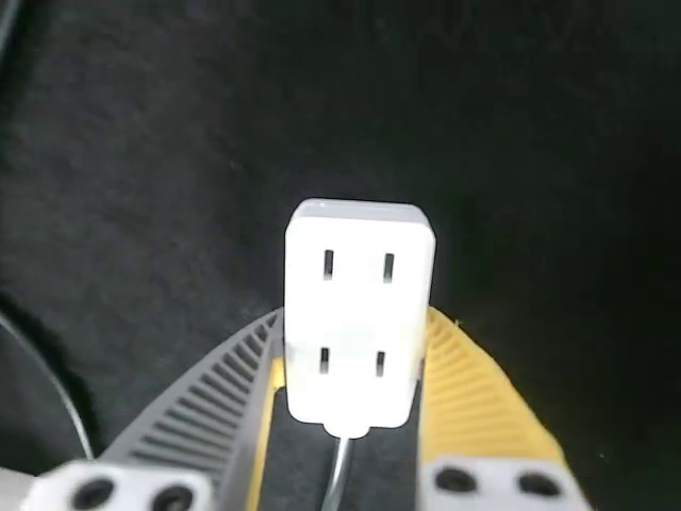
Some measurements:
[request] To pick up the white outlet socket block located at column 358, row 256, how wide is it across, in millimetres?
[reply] 31 millimetres
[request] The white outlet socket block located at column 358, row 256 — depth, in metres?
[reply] 0.100 metres
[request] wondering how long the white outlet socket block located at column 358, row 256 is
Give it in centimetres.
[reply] 5.6 centimetres
